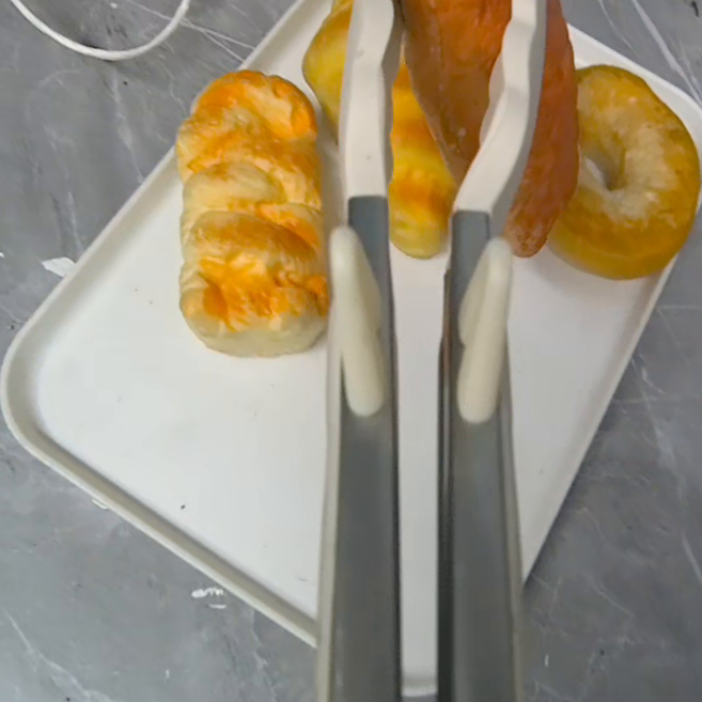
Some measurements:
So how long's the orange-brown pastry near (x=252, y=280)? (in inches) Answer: It's about 4.4 inches long.
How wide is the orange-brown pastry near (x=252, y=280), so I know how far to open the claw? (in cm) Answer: Close to 5.5 centimetres.
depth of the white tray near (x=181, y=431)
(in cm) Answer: It's roughly 29.4 centimetres from the lens.
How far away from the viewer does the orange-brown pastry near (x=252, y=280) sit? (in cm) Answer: The camera is 27.7 centimetres from the orange-brown pastry near (x=252, y=280).
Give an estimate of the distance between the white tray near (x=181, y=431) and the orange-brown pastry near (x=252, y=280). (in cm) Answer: Just about 6.8 centimetres.
